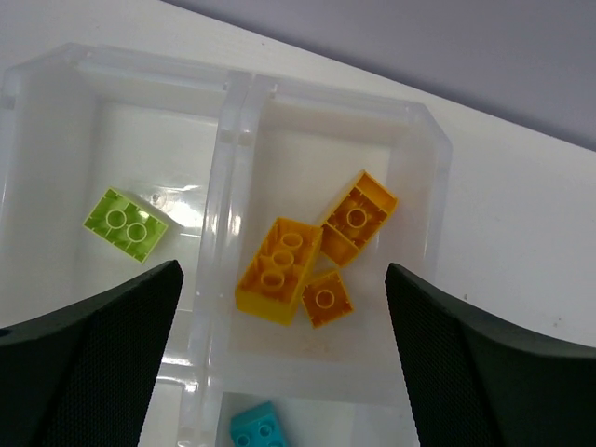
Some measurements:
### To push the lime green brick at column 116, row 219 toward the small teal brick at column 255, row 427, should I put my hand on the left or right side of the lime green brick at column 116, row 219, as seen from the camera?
left

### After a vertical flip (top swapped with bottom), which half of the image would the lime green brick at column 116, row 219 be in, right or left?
left

